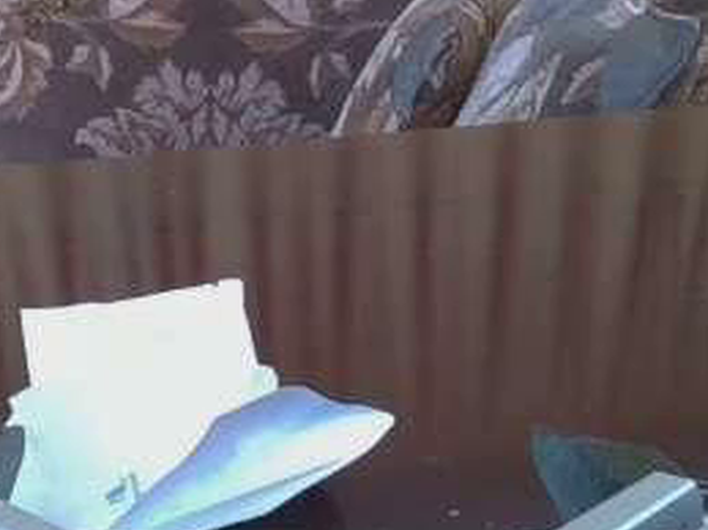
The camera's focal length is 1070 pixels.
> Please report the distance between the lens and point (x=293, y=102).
~1.32 meters
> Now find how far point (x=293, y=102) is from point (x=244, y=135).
~0.07 meters
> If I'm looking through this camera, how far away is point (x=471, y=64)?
~1.01 meters
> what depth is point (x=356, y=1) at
~1.31 meters
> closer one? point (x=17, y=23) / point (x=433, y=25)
Point (x=433, y=25)
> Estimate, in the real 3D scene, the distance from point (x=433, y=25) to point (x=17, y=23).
~0.53 meters
